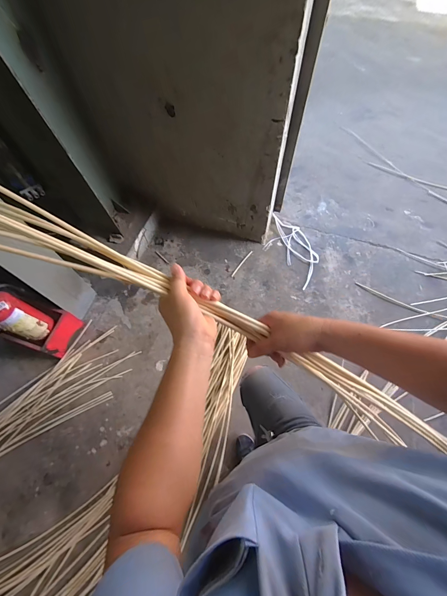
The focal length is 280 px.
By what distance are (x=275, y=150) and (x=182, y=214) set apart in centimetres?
75.8

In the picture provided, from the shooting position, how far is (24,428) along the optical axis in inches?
52.91

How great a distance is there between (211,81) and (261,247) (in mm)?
894

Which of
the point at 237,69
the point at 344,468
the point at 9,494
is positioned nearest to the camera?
the point at 344,468

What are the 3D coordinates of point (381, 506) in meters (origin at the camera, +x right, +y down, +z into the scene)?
(0.129, 0.170, 0.227)

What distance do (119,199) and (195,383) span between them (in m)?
1.54

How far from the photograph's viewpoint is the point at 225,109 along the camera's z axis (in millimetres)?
1147

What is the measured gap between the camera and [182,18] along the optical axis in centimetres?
95.0

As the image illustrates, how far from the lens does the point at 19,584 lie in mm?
1124

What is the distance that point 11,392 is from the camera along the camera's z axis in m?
1.42

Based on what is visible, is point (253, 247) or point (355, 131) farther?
point (355, 131)

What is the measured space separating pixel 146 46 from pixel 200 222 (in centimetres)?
88.6

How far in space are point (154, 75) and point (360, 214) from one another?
1.43 metres

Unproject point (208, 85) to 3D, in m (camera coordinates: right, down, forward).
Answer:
(-0.059, -0.835, 1.093)

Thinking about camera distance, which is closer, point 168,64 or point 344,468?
point 344,468

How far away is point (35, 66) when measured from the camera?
1017mm

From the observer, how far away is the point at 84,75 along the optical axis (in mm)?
1158

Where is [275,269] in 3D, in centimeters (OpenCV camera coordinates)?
(31.4, -17.0, 167.2)

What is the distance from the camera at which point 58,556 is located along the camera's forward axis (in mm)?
1168

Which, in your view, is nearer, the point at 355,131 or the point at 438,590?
the point at 438,590

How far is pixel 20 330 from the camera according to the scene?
48.26 inches

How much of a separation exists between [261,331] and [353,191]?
186.8 cm

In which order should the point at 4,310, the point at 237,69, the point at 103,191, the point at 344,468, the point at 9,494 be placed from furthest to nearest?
the point at 103,191, the point at 9,494, the point at 4,310, the point at 237,69, the point at 344,468
